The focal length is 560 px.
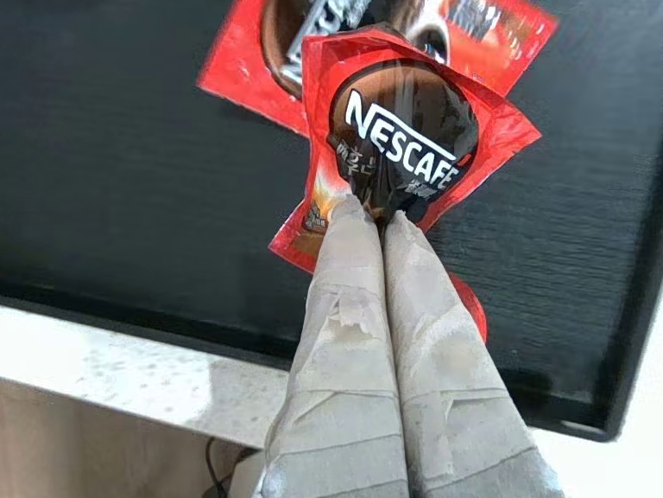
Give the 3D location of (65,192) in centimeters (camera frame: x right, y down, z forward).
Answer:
(-10.3, -2.2, 21.5)

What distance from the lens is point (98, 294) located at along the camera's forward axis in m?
0.222

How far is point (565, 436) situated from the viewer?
0.588 feet

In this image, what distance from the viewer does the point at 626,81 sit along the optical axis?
0.150 metres

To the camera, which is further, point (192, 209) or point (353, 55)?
point (192, 209)

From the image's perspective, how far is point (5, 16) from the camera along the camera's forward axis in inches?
8.06

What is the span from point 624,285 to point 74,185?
0.639 feet

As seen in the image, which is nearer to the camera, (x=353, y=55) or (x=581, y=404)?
(x=353, y=55)

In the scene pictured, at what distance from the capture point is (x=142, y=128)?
19.9 centimetres

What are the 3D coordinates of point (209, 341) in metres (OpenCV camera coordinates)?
(-0.045, 0.034, 0.203)

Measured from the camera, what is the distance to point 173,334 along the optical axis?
0.206 m

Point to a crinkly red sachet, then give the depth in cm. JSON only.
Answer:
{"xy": [403, 145], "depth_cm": 13.6}

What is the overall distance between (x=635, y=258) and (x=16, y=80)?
0.222m

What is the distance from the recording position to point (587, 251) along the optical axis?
0.536 feet

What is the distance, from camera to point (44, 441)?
4.212ft

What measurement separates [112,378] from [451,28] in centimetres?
18.7

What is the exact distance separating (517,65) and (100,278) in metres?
0.169

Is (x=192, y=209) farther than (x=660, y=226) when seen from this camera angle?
Yes
